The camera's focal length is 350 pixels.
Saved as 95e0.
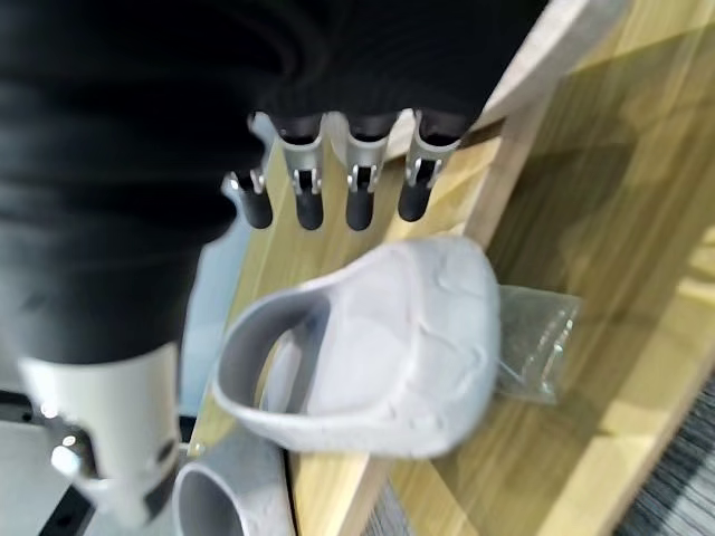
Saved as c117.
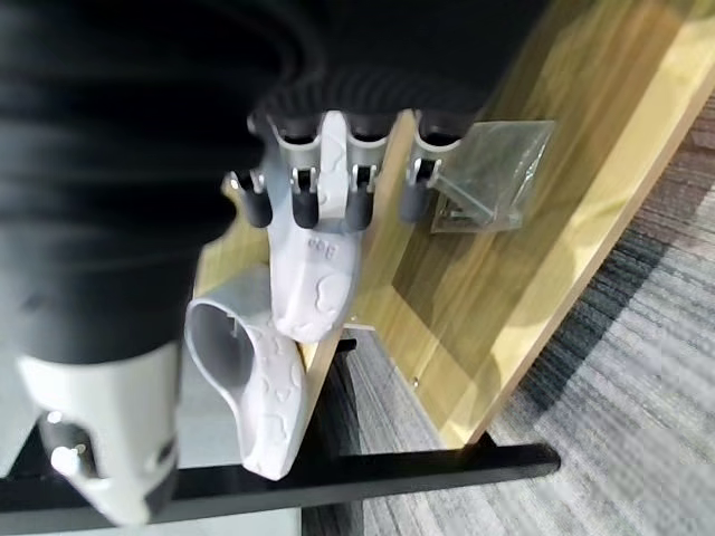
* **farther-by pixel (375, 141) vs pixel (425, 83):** 5.1 cm
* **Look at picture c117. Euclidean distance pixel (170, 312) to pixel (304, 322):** 12.9 cm
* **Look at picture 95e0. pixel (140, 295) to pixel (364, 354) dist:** 10.0 cm
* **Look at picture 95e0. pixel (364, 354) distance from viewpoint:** 14.5 cm
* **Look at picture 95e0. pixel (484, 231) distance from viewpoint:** 14.1 cm
